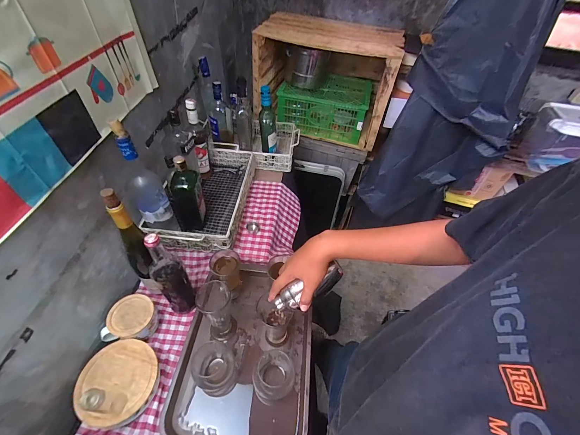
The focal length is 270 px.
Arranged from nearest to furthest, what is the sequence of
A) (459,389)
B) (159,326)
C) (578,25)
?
1. (459,389)
2. (159,326)
3. (578,25)

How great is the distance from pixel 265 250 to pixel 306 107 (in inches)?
29.33

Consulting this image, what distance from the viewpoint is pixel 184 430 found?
1.783 feet

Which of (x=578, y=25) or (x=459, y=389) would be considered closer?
(x=459, y=389)

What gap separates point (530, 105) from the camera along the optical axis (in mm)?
1199

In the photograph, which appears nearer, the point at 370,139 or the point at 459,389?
the point at 459,389

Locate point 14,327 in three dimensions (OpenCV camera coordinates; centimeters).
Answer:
(-44.2, 17.6, 42.6)

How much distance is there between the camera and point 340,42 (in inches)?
39.84

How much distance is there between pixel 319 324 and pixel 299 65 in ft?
4.120

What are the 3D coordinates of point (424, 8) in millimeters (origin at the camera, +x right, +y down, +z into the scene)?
(550, -854, 1083)

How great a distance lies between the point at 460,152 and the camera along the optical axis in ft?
3.717

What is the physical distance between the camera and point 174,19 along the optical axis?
2.742 feet

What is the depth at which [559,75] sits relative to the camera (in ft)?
3.798

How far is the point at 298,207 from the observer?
1.005 m

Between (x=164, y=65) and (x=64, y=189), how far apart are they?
504 millimetres

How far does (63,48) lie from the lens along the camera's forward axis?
1.523 feet

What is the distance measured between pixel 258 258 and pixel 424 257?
1.530ft

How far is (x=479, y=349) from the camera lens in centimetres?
22.2

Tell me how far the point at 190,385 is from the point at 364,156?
112.3 cm

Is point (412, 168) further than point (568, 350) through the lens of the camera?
Yes

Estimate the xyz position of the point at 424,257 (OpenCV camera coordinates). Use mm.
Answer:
(223, 67, 439)

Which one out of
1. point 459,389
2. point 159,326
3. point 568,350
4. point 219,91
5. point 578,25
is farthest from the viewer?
point 578,25

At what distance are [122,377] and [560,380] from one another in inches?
27.04
